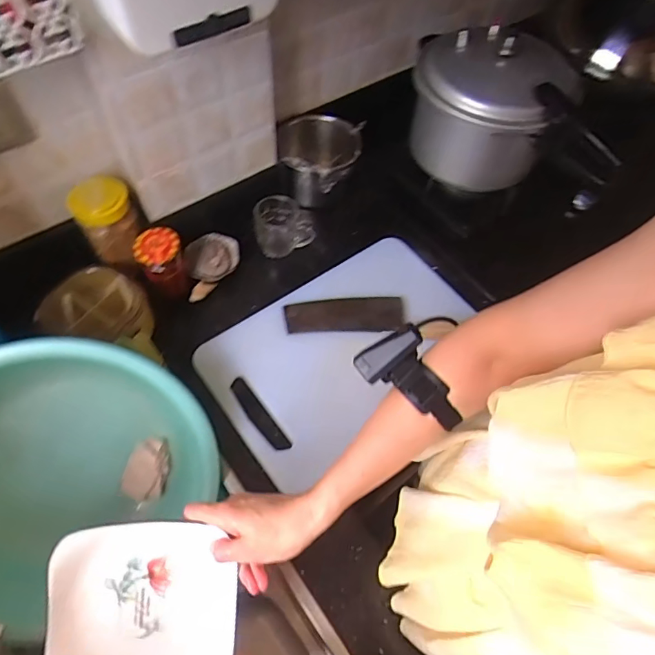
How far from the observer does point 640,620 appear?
24.8cm

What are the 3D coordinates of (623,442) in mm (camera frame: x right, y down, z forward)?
(170, 66, 275)

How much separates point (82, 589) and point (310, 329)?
46.1 centimetres

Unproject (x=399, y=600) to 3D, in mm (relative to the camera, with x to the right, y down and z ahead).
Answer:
(84, 317, 557)

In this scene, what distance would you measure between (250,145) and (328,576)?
66.2cm

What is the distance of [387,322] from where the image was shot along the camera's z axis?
0.797 meters

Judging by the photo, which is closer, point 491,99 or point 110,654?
point 110,654

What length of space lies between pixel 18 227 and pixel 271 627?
2.510ft

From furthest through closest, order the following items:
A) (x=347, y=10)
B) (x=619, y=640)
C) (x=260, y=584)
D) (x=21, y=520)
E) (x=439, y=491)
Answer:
(x=347, y=10) → (x=21, y=520) → (x=439, y=491) → (x=260, y=584) → (x=619, y=640)

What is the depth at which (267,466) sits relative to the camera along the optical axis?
2.239 ft

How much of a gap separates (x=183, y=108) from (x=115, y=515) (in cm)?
62.9

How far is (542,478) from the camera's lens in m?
0.339

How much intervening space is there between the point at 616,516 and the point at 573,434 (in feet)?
0.164

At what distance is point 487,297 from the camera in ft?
2.844

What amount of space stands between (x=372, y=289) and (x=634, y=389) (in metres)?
0.592

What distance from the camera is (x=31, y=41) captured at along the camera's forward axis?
0.482 meters

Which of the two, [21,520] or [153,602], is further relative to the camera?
[21,520]

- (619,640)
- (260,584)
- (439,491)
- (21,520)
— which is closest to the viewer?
(619,640)

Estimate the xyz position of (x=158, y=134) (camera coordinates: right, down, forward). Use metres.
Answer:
(-0.245, -0.280, 0.696)

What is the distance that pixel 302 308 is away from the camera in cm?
81.0

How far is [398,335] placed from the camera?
1.548ft

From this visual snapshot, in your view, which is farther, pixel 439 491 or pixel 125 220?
pixel 125 220

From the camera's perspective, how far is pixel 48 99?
2.044 ft
